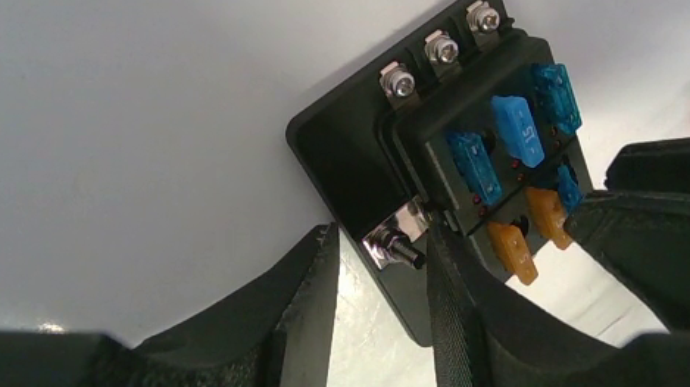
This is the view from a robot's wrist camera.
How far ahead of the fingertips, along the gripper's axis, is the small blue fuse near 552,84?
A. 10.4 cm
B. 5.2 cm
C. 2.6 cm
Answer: C
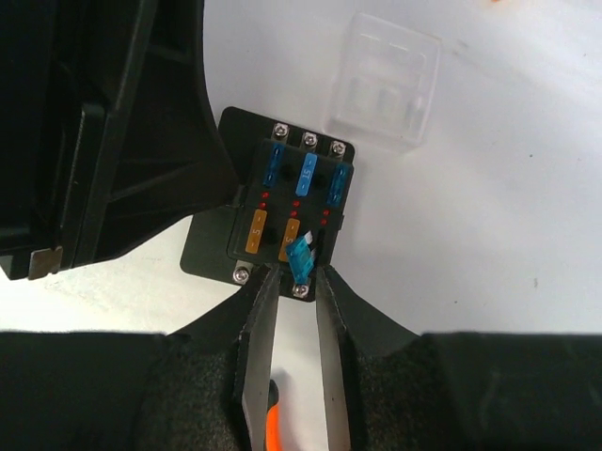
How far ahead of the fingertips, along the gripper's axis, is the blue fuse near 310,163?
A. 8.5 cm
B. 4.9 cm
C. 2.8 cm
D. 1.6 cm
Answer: B
